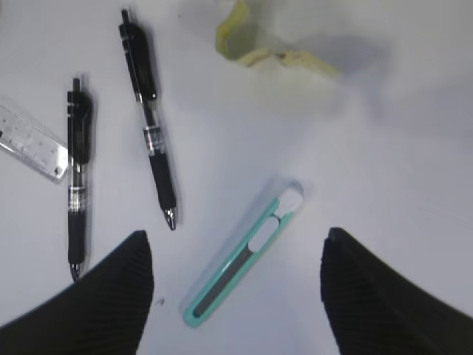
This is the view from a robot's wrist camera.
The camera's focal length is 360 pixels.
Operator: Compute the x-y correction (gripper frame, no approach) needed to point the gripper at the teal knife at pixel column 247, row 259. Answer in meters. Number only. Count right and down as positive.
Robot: (+0.011, +0.090)
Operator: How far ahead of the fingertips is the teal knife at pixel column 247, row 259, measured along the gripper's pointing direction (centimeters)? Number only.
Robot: 10.0
